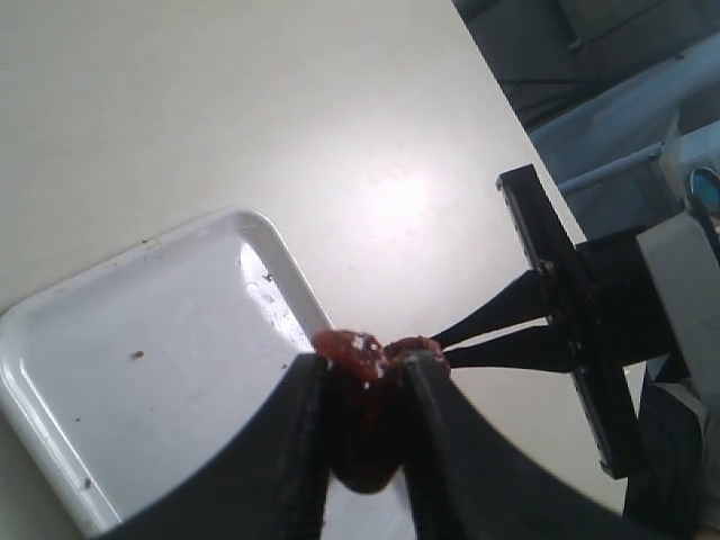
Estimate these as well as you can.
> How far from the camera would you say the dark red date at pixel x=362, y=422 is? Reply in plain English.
Along the camera's viewing axis, the dark red date at pixel x=362, y=422 is 0.110 m out.
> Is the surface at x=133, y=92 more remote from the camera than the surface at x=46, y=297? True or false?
True.
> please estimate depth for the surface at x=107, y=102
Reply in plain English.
In camera coordinates, the surface at x=107, y=102 has a depth of 0.350 m.
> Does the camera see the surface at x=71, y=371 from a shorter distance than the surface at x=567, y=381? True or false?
True.
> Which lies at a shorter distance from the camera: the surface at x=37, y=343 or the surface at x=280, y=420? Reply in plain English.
Between the surface at x=37, y=343 and the surface at x=280, y=420, the lens is nearest to the surface at x=280, y=420.
